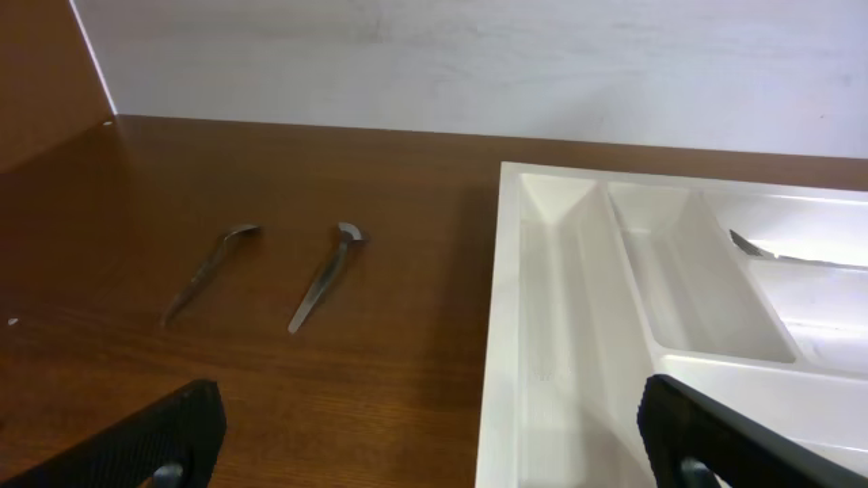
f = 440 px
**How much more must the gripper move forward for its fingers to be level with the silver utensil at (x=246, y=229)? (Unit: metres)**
0.311 metres forward.

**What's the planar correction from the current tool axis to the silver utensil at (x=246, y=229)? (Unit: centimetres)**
Shift 18.1 centimetres left and 9.9 centimetres down.

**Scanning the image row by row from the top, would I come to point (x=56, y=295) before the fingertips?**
Yes.

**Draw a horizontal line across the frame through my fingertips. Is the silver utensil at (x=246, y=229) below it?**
No.

